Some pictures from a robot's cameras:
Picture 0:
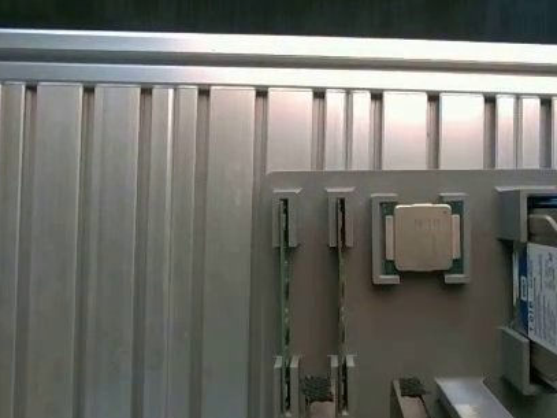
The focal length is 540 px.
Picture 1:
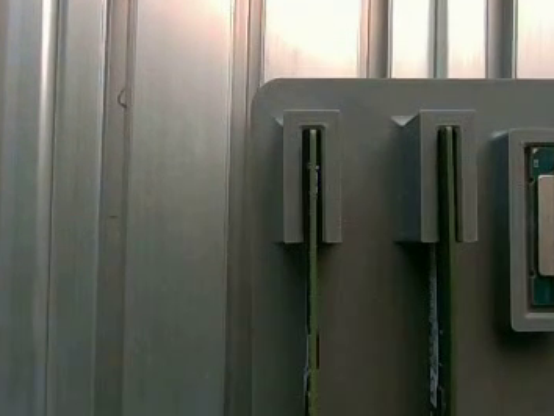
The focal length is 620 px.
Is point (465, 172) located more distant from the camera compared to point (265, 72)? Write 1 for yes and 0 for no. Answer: 0
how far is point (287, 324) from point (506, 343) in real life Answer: Approx. 6.6 centimeters.
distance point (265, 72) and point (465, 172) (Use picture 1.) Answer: Approx. 7.0 centimeters.
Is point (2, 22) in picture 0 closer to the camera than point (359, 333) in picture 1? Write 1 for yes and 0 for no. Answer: 0
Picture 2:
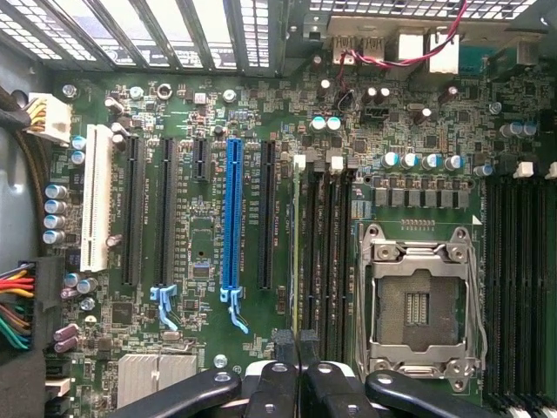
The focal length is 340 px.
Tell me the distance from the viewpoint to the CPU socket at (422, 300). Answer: Approx. 21.6 centimeters.
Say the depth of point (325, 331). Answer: Approx. 21.3 centimeters.
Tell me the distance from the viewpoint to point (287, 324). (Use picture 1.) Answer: Approx. 18.6 centimeters.
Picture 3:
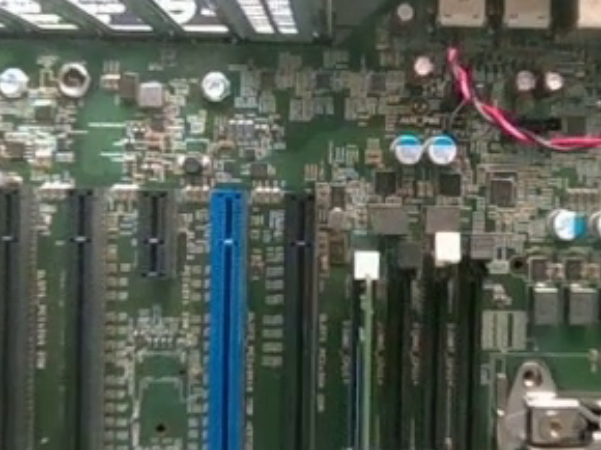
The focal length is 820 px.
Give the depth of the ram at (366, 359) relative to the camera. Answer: Approx. 22.4 centimeters.
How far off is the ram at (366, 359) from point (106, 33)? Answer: Approx. 11.8 centimeters.
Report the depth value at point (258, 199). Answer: Approx. 24.1 centimeters.
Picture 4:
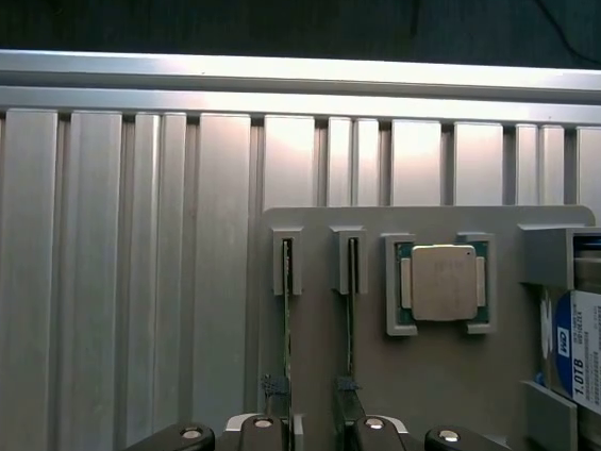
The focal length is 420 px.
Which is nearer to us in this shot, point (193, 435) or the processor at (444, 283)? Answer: Point (193, 435).
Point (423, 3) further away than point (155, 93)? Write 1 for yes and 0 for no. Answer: 1
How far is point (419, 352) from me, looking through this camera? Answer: Approx. 25.1 centimeters.
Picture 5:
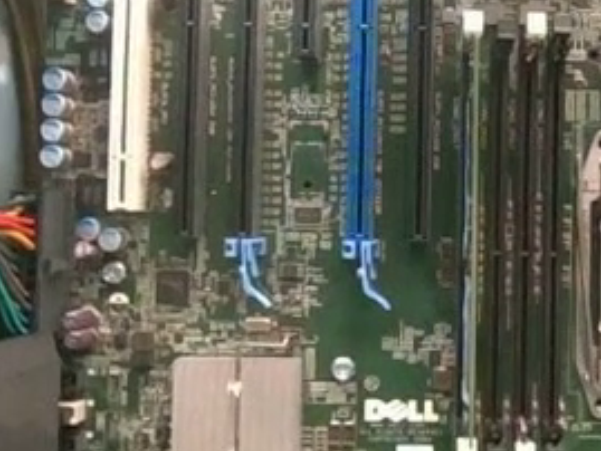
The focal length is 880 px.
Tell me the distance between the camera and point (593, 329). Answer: Approx. 30.8 centimeters.
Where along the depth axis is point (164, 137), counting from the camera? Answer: Approx. 33.3 centimeters.
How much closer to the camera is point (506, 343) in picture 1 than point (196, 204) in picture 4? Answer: 7.3 centimeters.
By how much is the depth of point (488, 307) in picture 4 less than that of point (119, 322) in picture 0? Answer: 13.7 centimeters.
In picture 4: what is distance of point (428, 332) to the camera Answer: Approx. 25.2 centimeters.
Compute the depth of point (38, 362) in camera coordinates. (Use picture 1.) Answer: Approx. 18.8 centimeters.
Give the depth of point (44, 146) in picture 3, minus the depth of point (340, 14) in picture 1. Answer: 4.8 centimeters.
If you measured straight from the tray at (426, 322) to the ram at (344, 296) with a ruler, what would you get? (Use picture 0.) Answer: Approx. 5.8 centimeters.
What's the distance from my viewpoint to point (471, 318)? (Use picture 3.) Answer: Approx. 23.8 centimeters.
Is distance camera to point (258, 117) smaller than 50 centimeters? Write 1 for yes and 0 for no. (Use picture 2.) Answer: 1
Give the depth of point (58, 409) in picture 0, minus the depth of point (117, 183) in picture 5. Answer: 6.2 centimeters.
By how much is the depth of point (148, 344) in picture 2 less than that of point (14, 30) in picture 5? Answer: 11.8 centimeters.
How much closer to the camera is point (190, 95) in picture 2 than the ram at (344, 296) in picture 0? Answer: 14.4 centimeters.
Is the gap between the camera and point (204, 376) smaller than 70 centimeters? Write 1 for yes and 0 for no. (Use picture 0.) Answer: 1
